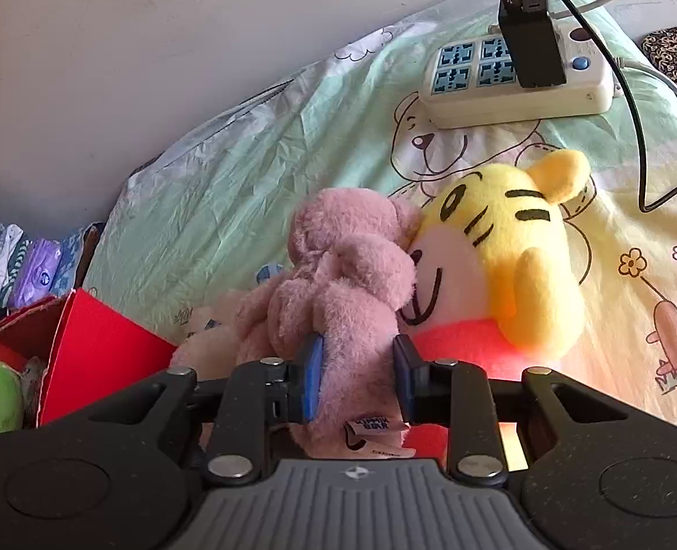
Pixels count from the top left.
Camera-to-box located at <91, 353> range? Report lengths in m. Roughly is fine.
0.28 metres
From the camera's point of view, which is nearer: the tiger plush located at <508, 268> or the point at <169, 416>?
the point at <169, 416>
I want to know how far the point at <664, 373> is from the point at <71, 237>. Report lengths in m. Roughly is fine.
0.95 metres
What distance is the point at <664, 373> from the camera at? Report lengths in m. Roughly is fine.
0.18 metres
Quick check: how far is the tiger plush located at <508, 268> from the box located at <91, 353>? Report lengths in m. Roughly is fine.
0.29 metres
